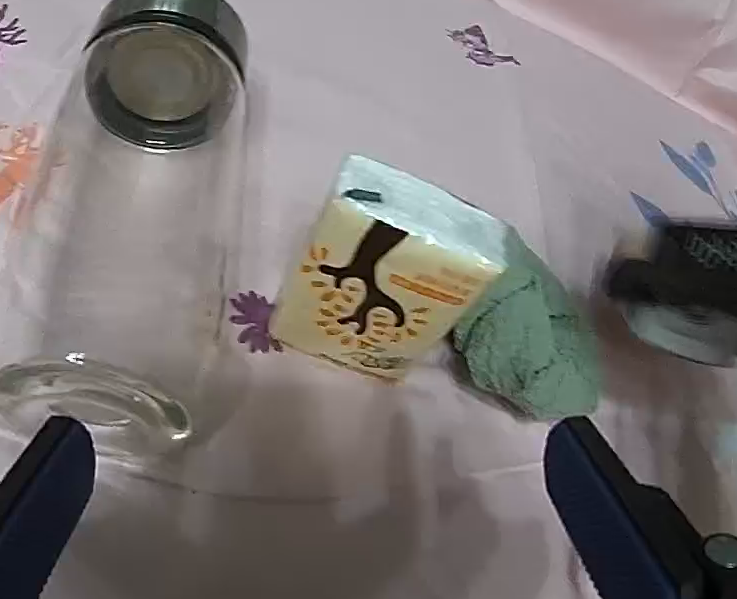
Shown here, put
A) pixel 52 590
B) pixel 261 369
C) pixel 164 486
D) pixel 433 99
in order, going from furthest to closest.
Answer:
pixel 433 99 → pixel 261 369 → pixel 164 486 → pixel 52 590

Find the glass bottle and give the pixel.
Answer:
(136, 244)

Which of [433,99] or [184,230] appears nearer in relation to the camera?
[184,230]

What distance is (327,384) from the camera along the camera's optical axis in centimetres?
21.2

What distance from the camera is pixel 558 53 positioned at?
0.47 metres

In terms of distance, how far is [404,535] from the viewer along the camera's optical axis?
0.619ft

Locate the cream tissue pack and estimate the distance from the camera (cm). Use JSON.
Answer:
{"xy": [386, 274], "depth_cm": 17.6}

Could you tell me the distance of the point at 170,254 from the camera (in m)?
0.21

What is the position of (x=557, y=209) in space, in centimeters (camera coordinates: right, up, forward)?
(10.5, 4.9, 32.6)

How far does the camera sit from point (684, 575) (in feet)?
0.22

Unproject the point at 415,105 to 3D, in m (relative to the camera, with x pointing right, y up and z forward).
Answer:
(0.027, 0.108, 0.332)

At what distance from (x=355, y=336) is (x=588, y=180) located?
0.754ft

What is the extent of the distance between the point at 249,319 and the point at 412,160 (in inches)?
5.21

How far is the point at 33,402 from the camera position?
0.14m

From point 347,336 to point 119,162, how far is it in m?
0.12

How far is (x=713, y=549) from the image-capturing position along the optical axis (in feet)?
0.23

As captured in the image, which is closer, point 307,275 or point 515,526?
point 307,275

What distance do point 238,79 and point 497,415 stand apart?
16.4cm

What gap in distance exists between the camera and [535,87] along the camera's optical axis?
0.41 m
